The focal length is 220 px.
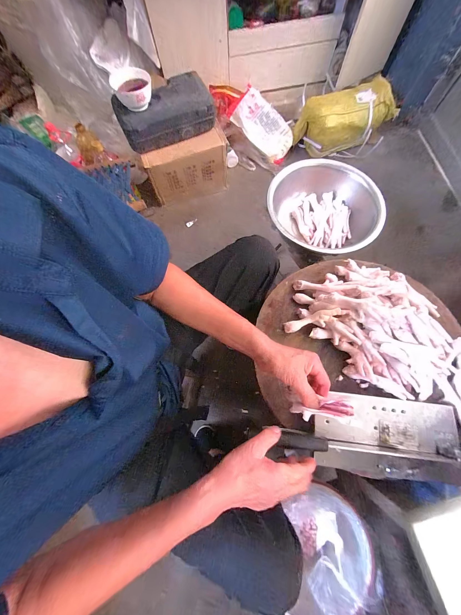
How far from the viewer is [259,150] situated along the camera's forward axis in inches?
42.21

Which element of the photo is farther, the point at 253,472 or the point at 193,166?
the point at 193,166

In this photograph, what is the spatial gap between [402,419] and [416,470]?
0.080 meters

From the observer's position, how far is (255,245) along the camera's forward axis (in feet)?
1.482

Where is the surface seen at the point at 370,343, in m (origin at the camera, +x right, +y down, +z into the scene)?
(0.290, 0.074, 0.461)

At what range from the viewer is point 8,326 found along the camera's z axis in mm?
142

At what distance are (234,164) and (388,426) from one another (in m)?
1.168

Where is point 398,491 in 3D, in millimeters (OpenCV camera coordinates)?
(300, 329, 396)

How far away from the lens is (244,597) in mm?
316

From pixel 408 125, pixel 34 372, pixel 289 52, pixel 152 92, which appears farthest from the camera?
pixel 408 125

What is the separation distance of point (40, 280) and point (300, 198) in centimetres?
73.8

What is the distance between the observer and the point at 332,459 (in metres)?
0.408

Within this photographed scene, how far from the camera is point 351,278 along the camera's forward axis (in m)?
0.524

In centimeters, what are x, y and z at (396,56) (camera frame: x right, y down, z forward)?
(85.7, -129.6, 114.7)

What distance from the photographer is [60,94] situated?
0.913m

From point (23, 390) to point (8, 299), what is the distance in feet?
0.223

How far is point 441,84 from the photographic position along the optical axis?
101.6 cm

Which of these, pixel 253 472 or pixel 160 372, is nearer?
pixel 253 472

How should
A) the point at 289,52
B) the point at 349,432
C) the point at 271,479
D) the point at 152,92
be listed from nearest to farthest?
the point at 271,479 < the point at 349,432 < the point at 152,92 < the point at 289,52

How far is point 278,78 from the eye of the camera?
1.033m

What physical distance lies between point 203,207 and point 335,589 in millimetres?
1267

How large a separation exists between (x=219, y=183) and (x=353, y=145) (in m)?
0.671

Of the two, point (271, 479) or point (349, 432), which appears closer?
point (271, 479)
